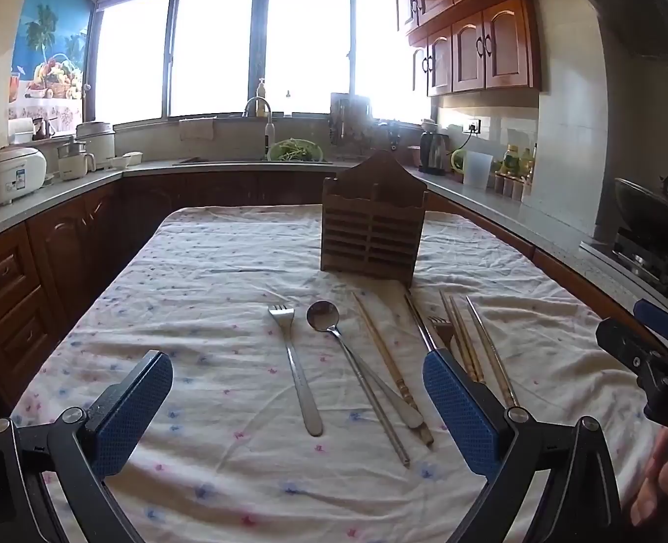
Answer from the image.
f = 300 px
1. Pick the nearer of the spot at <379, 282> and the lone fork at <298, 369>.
The lone fork at <298, 369> is the nearer one.
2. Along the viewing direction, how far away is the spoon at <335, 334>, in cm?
32.2cm, roughly.
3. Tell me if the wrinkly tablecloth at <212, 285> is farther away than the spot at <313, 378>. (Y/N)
Y
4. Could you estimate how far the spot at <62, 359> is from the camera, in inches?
That's 8.1in.
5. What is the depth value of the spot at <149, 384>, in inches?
About 3.2in.
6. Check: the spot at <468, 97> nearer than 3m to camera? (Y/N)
Y
